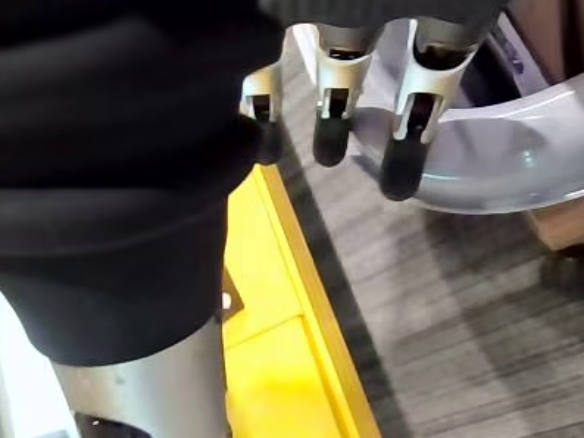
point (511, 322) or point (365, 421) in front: point (365, 421)
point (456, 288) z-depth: 24 inches
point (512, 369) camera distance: 22 inches
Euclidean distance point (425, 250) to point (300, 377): 11 inches
